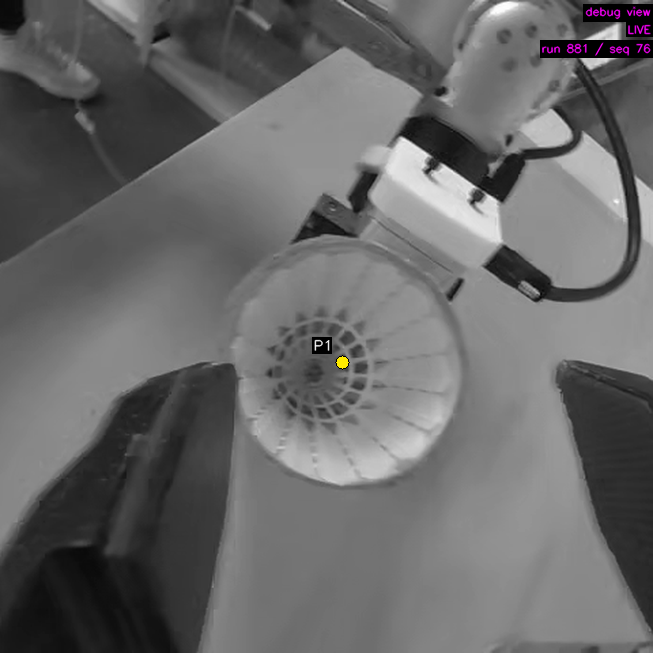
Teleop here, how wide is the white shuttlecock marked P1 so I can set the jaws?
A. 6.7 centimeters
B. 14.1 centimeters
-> A
